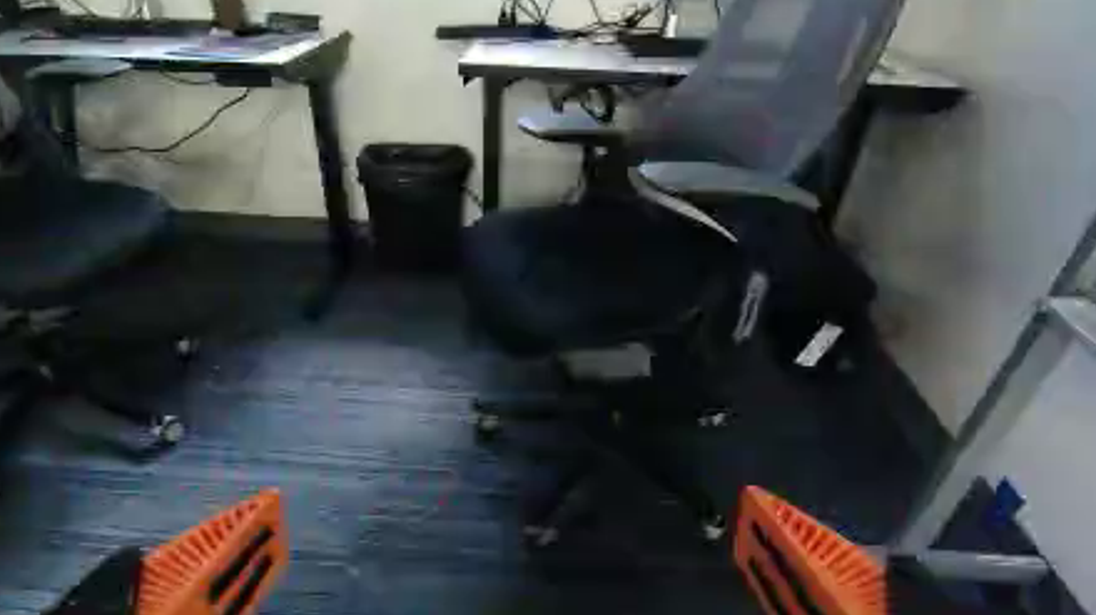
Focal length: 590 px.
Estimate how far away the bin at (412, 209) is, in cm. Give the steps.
Physical span ≈ 42.3 cm
Edges: (410, 269), (415, 144)
Span in the image = √((415 − 410)² + (269 − 144)²) = 125 px
Distance = focal length × physical span / span in the image = 590 × 42.3 / 125 = 199.7 cm
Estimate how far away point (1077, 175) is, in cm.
112.5
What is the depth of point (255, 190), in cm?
226.8
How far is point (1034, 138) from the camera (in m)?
1.228
